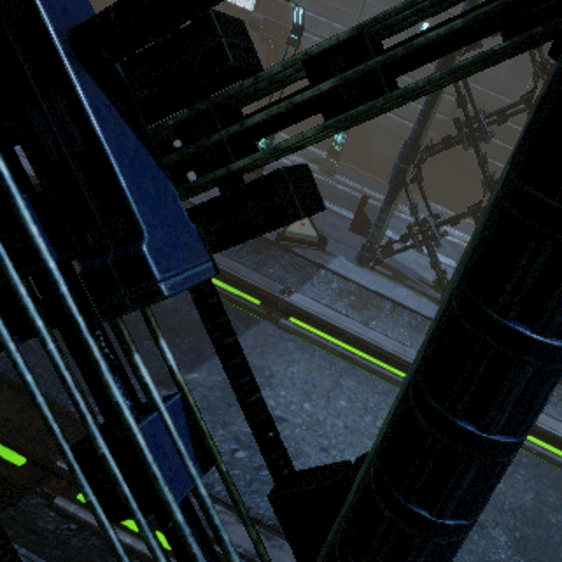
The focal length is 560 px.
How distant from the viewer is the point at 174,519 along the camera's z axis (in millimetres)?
1506

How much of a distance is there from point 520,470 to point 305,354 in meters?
5.23

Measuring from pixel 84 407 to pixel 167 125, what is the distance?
104cm

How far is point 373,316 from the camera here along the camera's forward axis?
46.5ft

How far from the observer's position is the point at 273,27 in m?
26.1

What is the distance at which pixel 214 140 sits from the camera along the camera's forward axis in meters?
2.05

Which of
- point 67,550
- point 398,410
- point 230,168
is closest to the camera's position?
point 398,410

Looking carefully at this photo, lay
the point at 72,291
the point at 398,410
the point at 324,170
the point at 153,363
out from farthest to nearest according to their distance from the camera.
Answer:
the point at 324,170 > the point at 153,363 > the point at 72,291 > the point at 398,410

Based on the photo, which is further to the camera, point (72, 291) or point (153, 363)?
point (153, 363)

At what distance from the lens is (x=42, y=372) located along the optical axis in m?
9.78

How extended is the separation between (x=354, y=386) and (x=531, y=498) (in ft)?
13.8

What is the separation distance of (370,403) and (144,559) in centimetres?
572

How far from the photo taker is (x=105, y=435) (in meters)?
1.56

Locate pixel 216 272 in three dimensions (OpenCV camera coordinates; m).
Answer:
(-0.15, -0.02, 1.53)

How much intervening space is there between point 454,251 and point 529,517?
12.2 meters

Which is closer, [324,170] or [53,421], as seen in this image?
[53,421]

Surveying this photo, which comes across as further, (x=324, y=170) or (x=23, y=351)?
(x=324, y=170)

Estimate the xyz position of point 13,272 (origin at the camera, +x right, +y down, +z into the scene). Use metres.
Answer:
(-0.62, -0.02, 1.50)

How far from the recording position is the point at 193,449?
165 centimetres

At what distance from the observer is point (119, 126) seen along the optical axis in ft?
4.58

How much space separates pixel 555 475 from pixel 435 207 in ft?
56.9

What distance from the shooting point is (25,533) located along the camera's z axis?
6.91 m

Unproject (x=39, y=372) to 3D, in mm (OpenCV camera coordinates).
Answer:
(-3659, 1437, 9760)
